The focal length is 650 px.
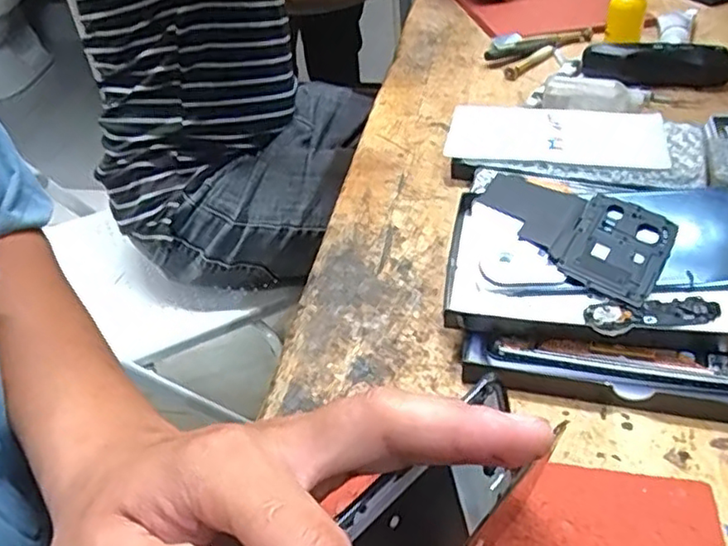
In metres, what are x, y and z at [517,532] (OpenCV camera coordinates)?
(0.066, 0.112, 0.279)

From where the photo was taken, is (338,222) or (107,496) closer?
(107,496)

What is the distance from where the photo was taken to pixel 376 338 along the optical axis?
1.248ft

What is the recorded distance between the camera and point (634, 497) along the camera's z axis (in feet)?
0.939

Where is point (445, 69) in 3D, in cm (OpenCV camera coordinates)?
(8.6, -21.5, 67.9)

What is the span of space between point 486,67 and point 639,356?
414 mm

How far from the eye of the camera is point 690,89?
22.88 inches

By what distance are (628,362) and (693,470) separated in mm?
58

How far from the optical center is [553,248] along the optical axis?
36.8cm

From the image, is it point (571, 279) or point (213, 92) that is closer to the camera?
point (571, 279)

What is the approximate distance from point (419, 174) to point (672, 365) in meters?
0.256

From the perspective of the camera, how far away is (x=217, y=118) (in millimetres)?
775

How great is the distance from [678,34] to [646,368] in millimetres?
474

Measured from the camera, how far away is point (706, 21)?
2.339 feet

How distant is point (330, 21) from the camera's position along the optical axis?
1512 mm

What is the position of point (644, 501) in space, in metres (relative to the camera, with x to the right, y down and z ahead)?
(0.124, 0.101, 0.284)

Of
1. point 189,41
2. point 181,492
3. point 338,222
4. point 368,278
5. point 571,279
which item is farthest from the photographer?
point 189,41

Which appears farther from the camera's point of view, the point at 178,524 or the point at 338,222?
the point at 338,222

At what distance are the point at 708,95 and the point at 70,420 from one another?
569mm

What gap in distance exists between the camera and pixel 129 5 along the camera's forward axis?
27.20 inches

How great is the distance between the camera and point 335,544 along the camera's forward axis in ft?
0.597

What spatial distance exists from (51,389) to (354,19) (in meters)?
1.371

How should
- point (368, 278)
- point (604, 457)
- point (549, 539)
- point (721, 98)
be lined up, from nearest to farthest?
point (549, 539) → point (604, 457) → point (368, 278) → point (721, 98)
